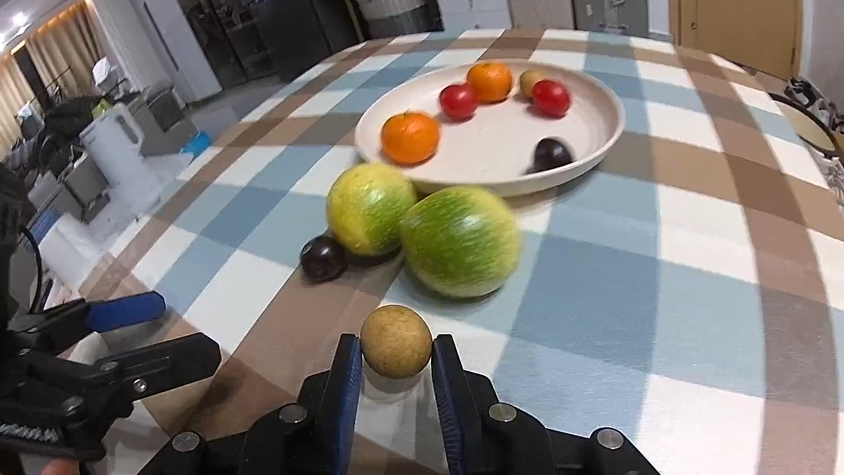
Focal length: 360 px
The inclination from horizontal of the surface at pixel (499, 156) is 0 degrees.
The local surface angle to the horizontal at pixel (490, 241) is 51 degrees.
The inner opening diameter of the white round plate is 0.19 metres.
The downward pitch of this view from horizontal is 44 degrees.
